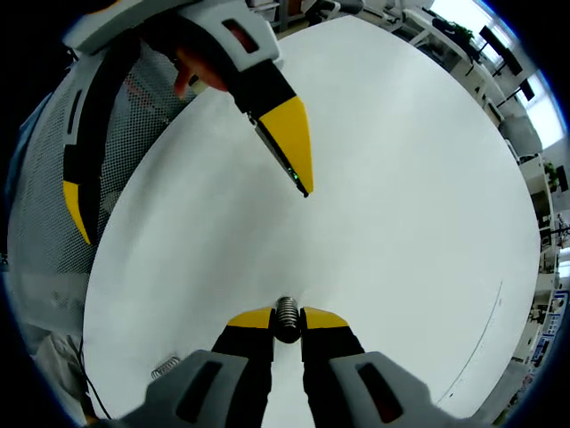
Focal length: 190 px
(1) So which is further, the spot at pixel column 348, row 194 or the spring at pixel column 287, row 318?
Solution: the spot at pixel column 348, row 194
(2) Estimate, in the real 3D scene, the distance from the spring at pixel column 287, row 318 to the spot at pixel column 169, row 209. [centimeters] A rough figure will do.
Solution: ~14 cm
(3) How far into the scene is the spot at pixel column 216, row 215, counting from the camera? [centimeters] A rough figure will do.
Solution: ~15 cm
